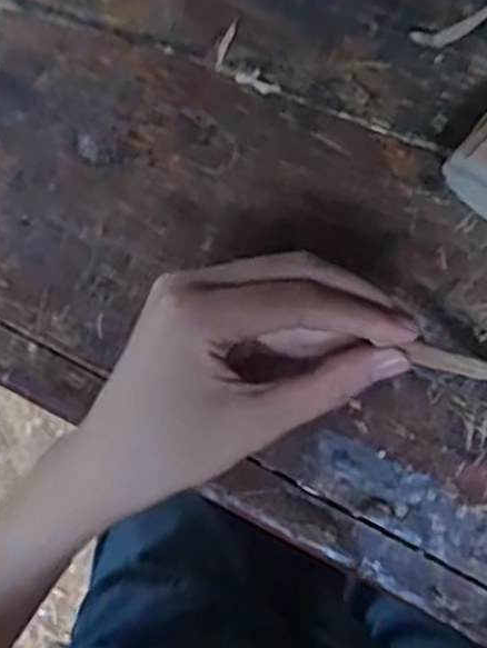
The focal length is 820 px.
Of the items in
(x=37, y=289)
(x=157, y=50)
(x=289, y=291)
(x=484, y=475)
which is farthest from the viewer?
(x=157, y=50)

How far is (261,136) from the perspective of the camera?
0.405 meters

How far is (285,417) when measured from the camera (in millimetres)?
304

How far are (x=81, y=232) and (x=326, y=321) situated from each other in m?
0.157

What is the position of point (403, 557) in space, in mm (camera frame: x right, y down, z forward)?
(67, 98, 347)

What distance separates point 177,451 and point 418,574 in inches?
4.72

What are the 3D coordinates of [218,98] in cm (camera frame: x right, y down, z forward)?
(-1.3, -11.6, 41.6)

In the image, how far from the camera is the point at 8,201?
40.8 cm

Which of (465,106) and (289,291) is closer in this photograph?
(289,291)

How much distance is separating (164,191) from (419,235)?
0.125 meters

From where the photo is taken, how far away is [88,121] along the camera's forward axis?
1.369 feet

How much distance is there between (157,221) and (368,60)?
5.45 inches

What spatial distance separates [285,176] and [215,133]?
0.043m

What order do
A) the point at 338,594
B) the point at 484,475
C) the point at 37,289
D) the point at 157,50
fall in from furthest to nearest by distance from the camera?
1. the point at 338,594
2. the point at 157,50
3. the point at 37,289
4. the point at 484,475

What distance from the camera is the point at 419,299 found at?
36.9 centimetres

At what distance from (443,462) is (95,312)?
17.0cm

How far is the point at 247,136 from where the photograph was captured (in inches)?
15.97

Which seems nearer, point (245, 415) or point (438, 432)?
point (245, 415)

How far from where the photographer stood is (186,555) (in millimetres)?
593

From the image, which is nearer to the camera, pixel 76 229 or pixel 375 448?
pixel 375 448

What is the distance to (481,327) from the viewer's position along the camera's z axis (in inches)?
14.28

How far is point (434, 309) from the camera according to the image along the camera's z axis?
36.8cm

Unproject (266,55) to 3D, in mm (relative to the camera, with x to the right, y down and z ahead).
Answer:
(12, -140, 420)
